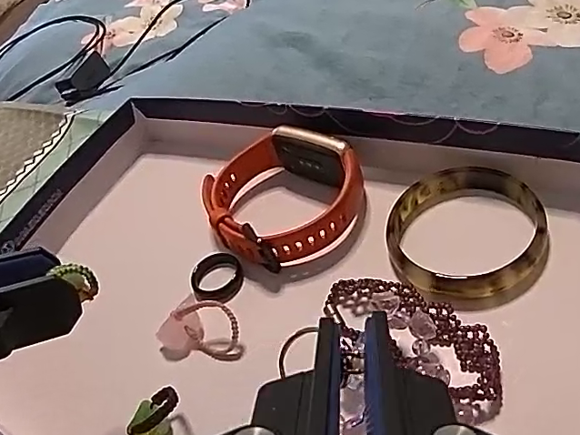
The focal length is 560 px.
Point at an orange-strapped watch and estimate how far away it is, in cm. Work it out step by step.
Position in the image: (310, 156)
Endpoints: (221, 241), (354, 152)
Size in the image = √((354 − 221)² + (241 − 152)²) = 160 px
True size ≈ 6.5 cm
Distance from the camera = focal length × true size ÷ size in the image = 560 × 6.5 ÷ 160 = 22.8 cm
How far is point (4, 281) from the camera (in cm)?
14.6
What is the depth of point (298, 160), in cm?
25.0
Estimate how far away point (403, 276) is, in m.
0.207
